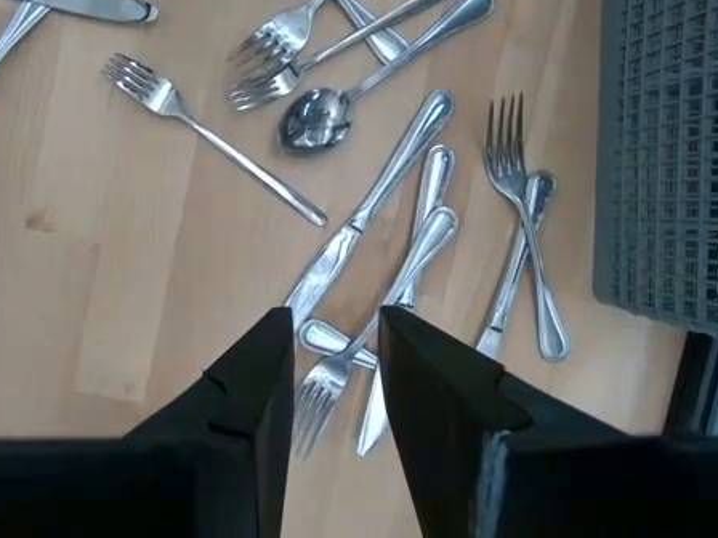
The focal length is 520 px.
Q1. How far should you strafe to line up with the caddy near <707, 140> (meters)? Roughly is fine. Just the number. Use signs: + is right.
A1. 0.22

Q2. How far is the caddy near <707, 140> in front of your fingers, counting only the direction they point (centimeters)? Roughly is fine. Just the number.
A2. 19

